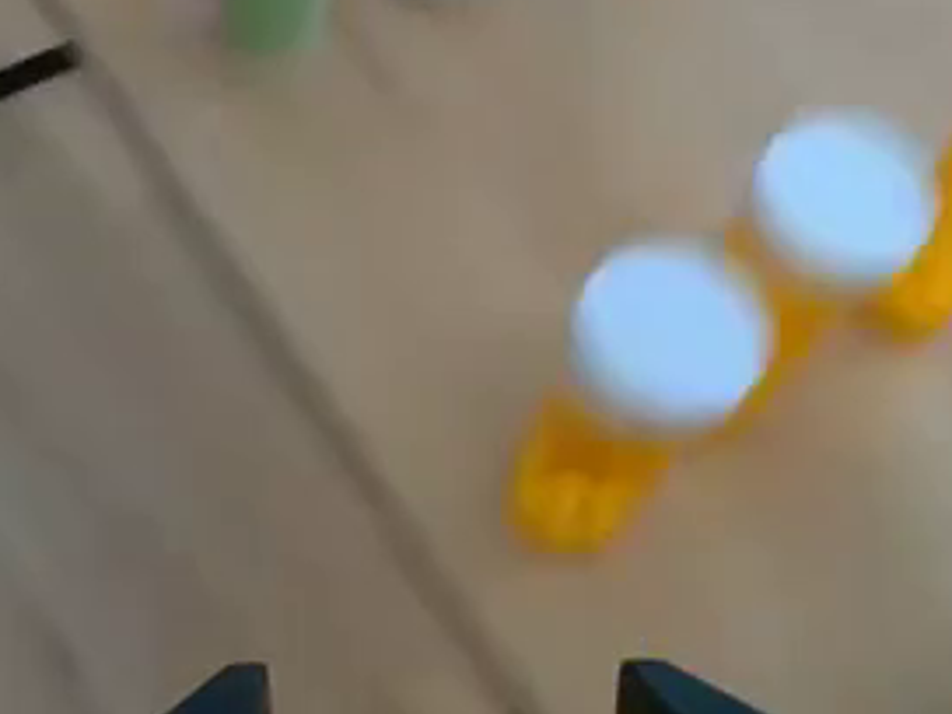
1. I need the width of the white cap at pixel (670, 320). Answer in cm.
Approx. 2.7 centimetres.
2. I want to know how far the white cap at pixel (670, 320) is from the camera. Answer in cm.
Approx. 15.3 centimetres.
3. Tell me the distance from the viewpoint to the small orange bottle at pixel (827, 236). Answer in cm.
Approx. 15.8 centimetres.
